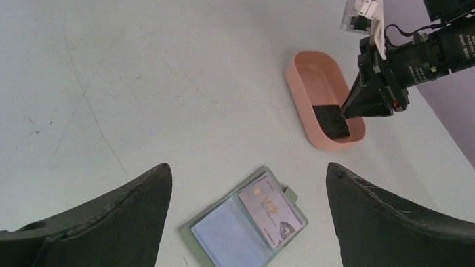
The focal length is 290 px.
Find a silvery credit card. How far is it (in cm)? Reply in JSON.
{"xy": [261, 196], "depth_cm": 41.2}
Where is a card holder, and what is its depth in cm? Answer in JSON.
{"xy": [232, 251], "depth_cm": 37.0}
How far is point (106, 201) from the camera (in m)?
0.094
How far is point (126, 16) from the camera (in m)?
0.477
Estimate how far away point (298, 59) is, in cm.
54.6
